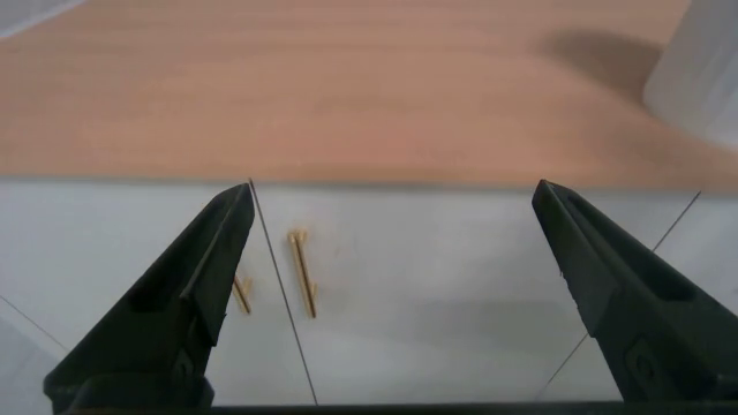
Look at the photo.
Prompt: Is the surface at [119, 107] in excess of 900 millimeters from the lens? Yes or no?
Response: no

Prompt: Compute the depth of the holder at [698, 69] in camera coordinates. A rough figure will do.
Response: about 292 millimeters

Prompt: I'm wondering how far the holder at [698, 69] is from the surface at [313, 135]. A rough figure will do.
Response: about 319 millimeters

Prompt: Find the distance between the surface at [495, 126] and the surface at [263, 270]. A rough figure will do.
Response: about 275 millimeters

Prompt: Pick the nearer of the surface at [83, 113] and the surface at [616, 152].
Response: the surface at [616, 152]

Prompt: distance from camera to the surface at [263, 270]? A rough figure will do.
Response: about 400 millimeters

